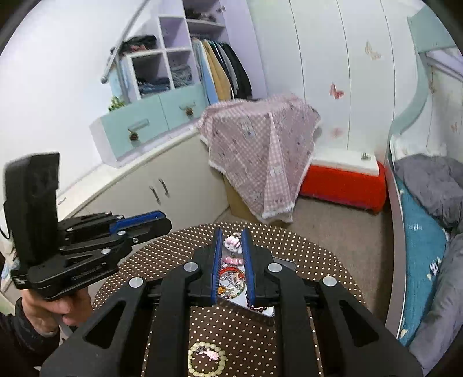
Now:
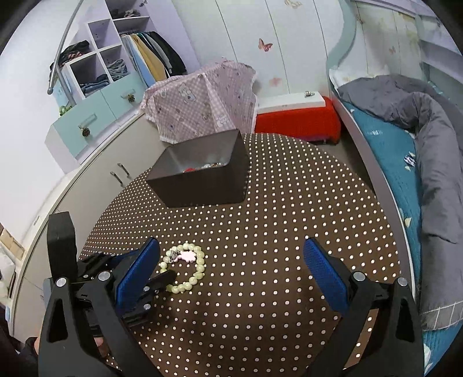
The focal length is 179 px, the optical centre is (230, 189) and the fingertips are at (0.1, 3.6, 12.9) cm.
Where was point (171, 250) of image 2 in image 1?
[199, 344]
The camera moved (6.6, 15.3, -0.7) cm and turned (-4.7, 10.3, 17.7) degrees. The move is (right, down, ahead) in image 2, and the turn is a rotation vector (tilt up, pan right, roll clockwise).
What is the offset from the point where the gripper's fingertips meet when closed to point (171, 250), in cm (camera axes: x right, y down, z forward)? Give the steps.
In image 1: (199, 344)
Lens distortion: too large to triangulate
Estimated depth ≈ 22.8 cm
Right of the camera ≈ -8.2 cm
Down from the camera ≈ 8.4 cm
Offset = (right, down, depth) - fingertips = (-8.2, 8.4, 22.8) - (0.1, 3.6, 12.9) = (-8.3, 4.8, 9.9) cm
If I closed now, would that point be between the fingertips? no
